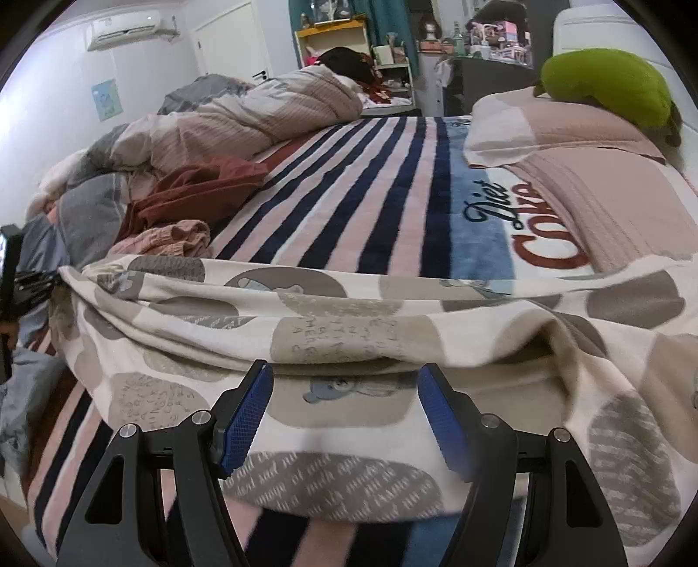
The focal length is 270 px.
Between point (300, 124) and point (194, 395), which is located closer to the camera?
point (194, 395)

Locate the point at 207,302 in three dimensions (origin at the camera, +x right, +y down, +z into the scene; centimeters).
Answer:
(-12.9, 0.5, 23.3)

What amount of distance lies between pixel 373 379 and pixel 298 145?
0.753 meters

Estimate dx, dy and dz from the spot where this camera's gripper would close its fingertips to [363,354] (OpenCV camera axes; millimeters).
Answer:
(12, 0, 38)

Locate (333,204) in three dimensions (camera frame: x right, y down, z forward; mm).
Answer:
(-14, -138, 386)

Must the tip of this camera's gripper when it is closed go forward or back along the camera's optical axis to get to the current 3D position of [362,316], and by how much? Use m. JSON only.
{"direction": "forward", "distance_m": 0.063}

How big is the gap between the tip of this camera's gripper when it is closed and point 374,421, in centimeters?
4.7

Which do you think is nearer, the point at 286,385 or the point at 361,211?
the point at 286,385

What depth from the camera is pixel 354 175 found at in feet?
1.512

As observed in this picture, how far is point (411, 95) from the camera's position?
1865 millimetres

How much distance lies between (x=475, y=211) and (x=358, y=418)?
11.77 inches

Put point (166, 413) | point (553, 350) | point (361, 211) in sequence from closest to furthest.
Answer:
point (553, 350) < point (166, 413) < point (361, 211)

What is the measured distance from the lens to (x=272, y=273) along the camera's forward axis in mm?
242

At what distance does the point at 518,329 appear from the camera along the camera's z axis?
0.128 metres

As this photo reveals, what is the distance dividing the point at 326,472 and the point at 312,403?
0.163ft

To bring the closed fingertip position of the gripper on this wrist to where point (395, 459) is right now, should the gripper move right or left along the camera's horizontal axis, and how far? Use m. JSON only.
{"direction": "right", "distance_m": 0.027}

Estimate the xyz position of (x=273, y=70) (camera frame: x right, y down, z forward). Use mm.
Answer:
(-736, -2416, 2041)

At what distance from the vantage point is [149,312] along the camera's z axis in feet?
0.731

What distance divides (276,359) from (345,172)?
0.413 m

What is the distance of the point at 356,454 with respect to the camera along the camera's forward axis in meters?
0.132

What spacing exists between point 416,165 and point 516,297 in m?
0.369

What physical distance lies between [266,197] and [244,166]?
8.0 cm

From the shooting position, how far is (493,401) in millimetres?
138

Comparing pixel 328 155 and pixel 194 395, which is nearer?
pixel 194 395

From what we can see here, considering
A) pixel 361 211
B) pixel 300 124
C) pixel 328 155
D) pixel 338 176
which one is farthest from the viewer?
pixel 300 124

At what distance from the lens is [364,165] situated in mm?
492

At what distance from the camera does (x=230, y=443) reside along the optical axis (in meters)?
0.066
